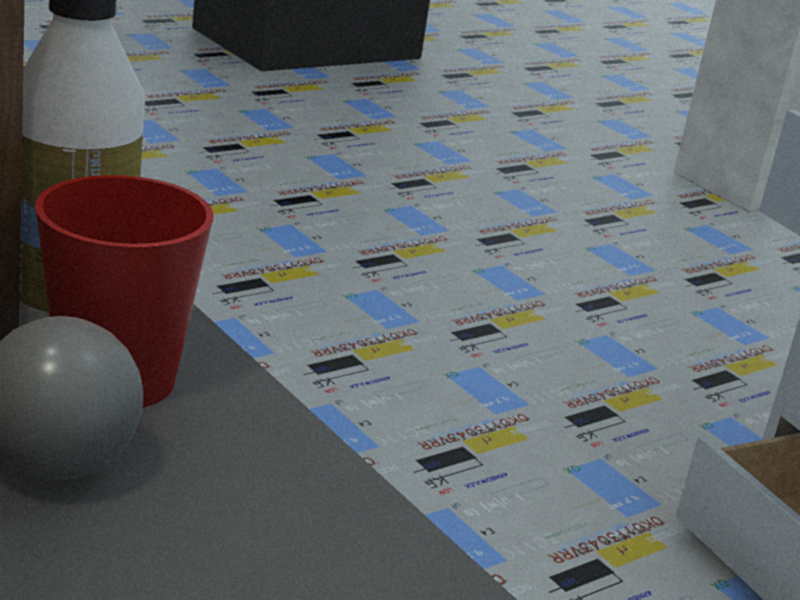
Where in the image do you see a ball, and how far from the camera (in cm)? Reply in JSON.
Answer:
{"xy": [66, 398], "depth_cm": 52.9}

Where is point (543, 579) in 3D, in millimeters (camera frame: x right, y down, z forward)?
(173, 337, 1657)

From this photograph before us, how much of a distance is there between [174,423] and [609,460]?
1371 millimetres

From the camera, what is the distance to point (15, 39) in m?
0.587

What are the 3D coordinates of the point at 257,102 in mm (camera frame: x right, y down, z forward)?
(-316, -439, 3048)

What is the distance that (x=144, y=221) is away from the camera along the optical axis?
64.2 cm

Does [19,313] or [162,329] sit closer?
[162,329]

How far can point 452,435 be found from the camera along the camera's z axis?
192.0cm

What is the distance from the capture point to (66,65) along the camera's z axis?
2.019ft

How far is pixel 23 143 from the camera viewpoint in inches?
24.80

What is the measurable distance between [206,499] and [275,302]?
1.641 m

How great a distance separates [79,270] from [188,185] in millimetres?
2026

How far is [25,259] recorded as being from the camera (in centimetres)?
65.4

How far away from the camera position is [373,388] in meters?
2.005

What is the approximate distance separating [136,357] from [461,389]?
4.764 feet

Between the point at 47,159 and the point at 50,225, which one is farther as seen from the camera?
the point at 47,159

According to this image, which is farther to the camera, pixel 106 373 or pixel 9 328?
pixel 9 328

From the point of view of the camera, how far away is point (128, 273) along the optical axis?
57.9 cm
